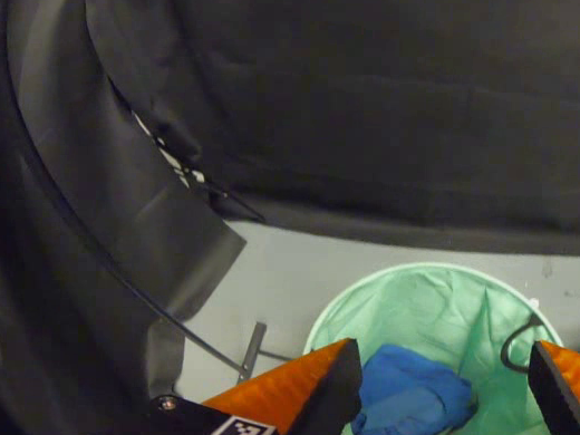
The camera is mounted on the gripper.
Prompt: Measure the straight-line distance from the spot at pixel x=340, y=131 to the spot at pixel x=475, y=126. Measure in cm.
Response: The distance is about 29.5 centimetres.

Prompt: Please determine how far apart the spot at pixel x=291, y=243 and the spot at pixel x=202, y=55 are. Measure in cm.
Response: ~70.0 centimetres

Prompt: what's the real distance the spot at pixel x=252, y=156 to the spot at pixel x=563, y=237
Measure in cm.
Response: 97.2 centimetres

